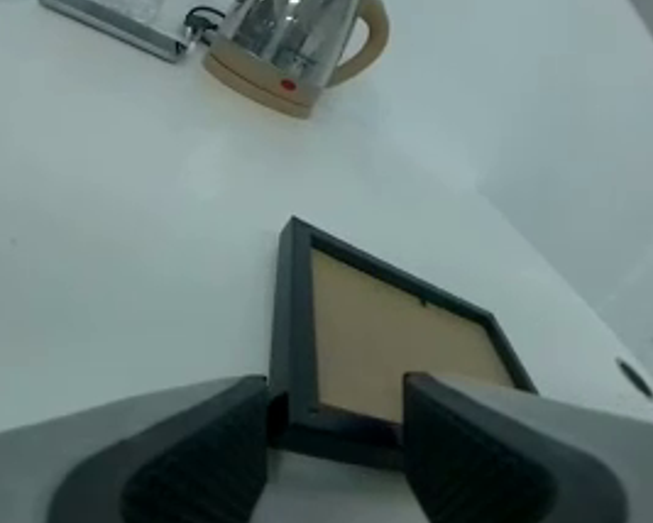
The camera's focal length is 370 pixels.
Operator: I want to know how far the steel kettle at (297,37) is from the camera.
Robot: 376 millimeters.
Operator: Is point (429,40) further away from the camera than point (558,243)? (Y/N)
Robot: N.
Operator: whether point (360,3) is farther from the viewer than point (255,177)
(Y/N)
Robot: Y.
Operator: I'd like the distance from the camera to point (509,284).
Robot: 361 millimeters.
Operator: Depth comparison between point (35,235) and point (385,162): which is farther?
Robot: Point (385,162).
